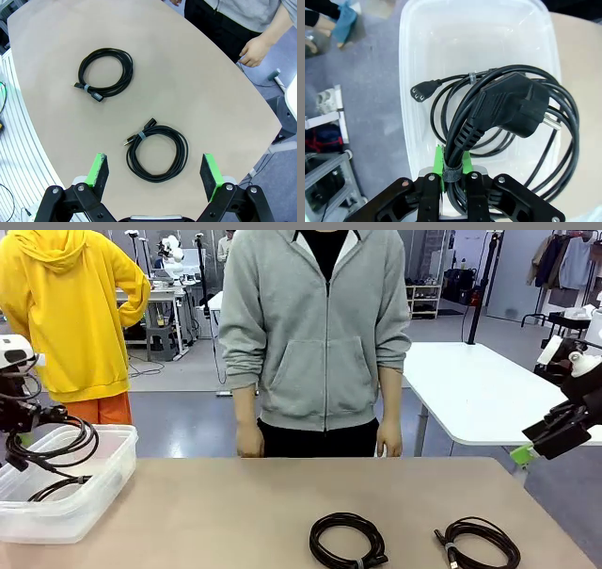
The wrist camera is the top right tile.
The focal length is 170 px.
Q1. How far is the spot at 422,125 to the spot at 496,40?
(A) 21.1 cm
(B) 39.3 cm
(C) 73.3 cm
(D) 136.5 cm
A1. (A) 21.1 cm

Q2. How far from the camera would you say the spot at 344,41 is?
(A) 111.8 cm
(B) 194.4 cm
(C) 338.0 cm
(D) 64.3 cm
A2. (A) 111.8 cm

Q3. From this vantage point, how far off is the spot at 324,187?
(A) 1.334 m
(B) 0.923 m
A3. (B) 0.923 m

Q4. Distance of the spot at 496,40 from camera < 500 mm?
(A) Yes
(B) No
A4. (A) Yes

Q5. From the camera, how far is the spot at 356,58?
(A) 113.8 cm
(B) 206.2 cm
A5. (A) 113.8 cm

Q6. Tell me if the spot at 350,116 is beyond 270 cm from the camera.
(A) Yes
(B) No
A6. (B) No

